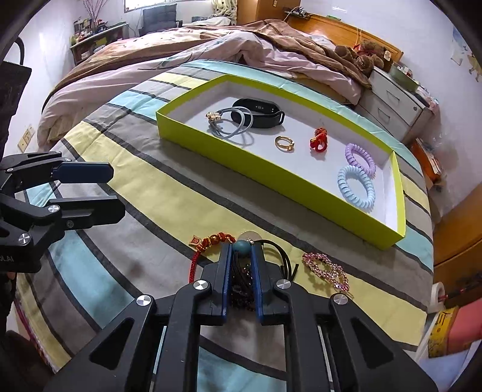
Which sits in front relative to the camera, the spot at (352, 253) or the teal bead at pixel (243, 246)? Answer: the teal bead at pixel (243, 246)
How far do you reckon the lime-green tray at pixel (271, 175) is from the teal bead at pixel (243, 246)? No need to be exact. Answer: 6 centimeters
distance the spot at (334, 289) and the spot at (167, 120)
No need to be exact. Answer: 22 centimeters
